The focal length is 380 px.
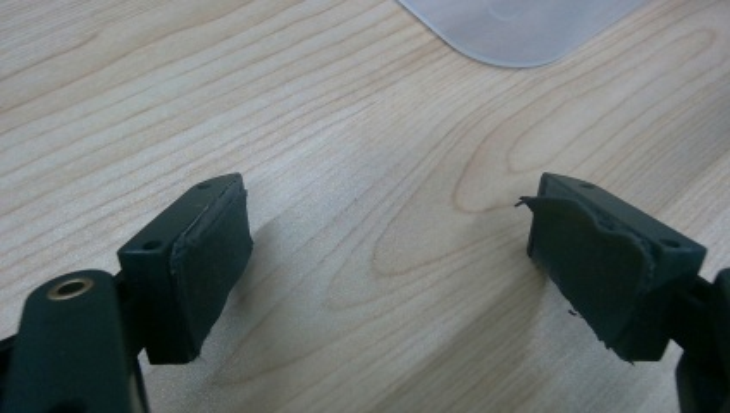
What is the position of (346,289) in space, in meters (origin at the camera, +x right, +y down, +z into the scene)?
(-0.005, 0.022, 0.098)

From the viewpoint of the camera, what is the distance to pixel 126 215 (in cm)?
10.7

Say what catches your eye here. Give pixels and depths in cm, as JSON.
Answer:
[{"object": "box", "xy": [519, 26], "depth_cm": 13.8}]

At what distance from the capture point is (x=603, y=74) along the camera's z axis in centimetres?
13.1

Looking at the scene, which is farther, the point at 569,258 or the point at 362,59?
the point at 362,59

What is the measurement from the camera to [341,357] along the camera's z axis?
0.092m

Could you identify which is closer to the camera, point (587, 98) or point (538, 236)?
point (538, 236)

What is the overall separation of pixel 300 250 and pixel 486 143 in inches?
2.60

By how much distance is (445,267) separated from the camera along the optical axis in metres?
0.101

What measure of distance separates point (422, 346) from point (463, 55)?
9.9 cm

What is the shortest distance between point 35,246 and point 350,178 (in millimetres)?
90

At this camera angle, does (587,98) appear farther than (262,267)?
Yes

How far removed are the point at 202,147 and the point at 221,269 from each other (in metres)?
0.055

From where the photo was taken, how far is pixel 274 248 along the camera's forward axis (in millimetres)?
103

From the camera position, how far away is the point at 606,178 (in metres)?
0.114

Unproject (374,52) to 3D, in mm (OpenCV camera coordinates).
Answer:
(3, -55, 133)

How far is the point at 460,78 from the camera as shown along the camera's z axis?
0.421 feet

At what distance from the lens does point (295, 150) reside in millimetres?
116
